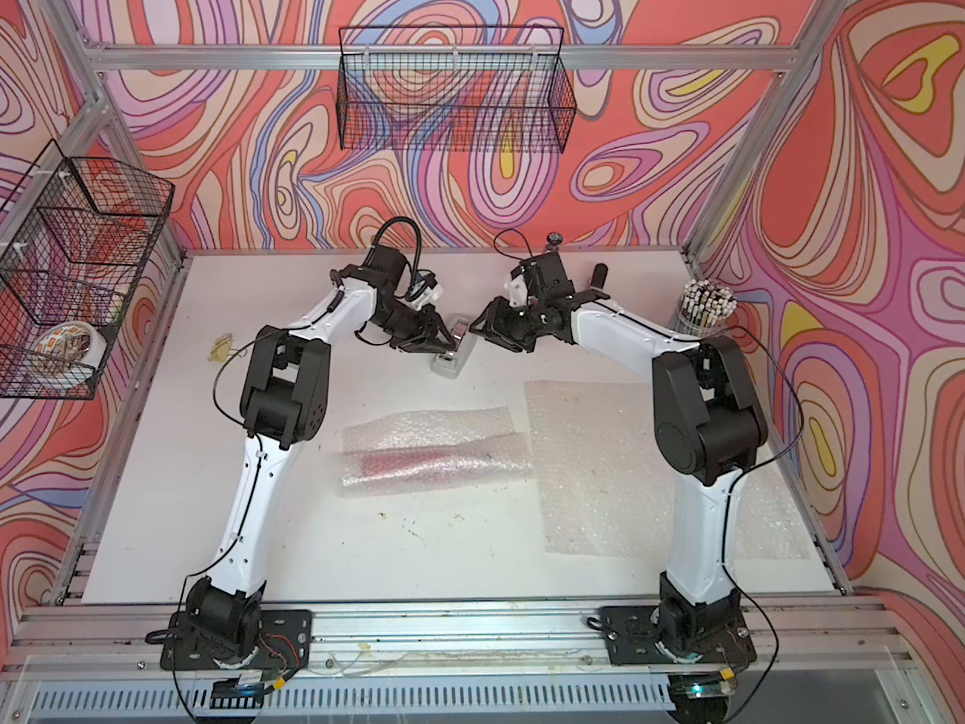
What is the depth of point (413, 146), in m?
1.078
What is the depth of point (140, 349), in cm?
111.6
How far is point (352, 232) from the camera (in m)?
1.227
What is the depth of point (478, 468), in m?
0.851
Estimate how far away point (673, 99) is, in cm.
99.9
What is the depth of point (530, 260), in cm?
83.2
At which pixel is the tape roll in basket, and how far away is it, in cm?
(80, 341), 73.0 cm
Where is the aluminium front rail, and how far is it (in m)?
(540, 666), 0.734 m
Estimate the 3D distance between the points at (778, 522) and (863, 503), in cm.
11.6
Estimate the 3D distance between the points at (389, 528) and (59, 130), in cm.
82.2
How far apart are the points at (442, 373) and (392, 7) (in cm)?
63.0
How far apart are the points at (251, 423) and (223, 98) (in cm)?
62.9
